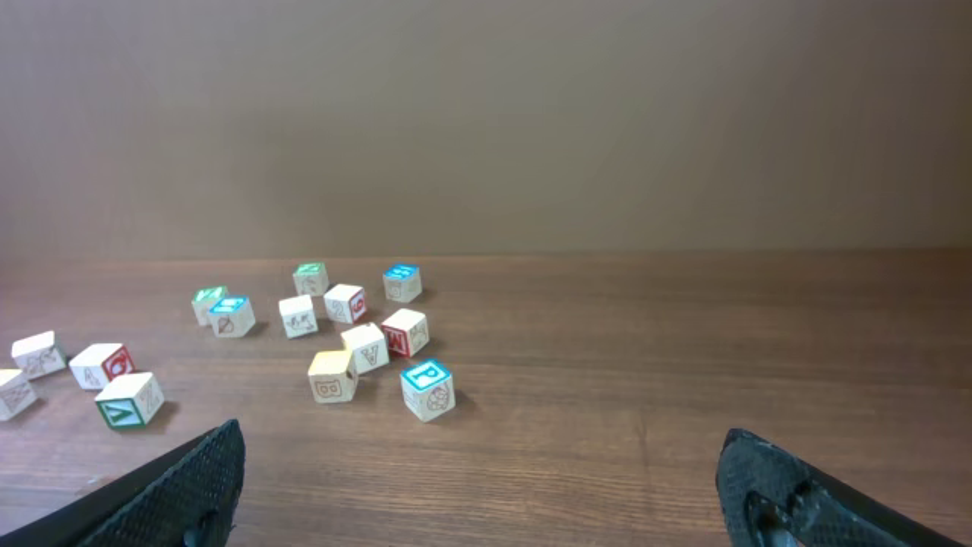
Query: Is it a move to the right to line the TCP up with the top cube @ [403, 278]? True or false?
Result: false
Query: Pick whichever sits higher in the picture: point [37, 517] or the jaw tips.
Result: the jaw tips
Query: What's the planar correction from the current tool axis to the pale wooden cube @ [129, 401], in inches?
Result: left 10.7 / down 6.9
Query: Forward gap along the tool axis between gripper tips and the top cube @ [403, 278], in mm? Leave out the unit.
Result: 405
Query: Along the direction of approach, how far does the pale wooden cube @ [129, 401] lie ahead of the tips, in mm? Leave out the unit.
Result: 227
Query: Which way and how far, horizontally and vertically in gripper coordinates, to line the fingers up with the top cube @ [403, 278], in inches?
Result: left 3.4 / down 6.1
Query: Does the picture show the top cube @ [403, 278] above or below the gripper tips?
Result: above
